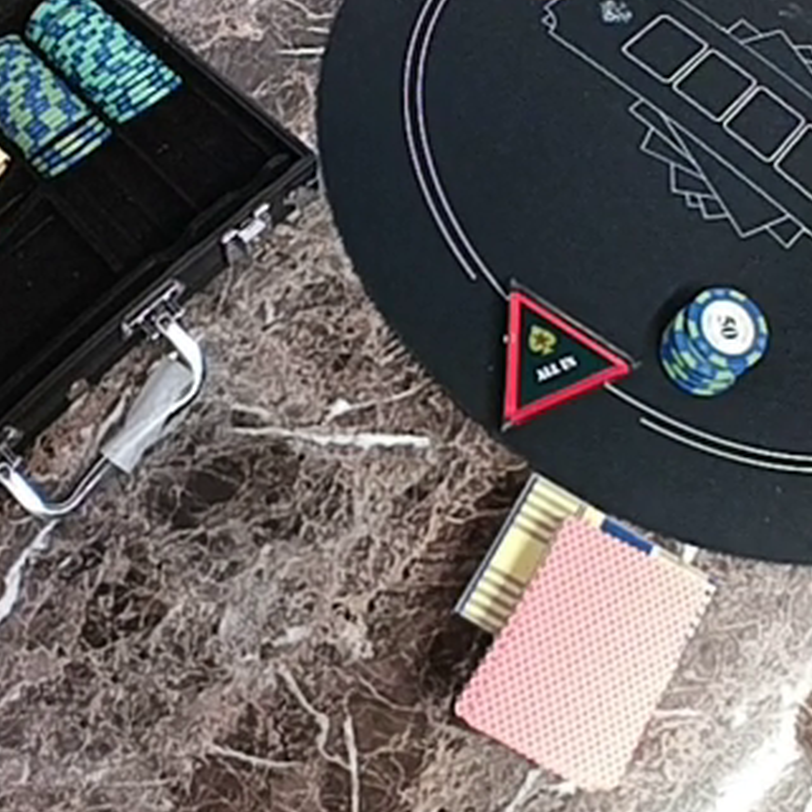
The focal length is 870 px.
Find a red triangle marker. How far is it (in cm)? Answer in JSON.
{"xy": [560, 362], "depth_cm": 38.3}
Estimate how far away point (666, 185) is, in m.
0.421
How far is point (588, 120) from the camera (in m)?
0.430
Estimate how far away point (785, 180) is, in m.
0.429
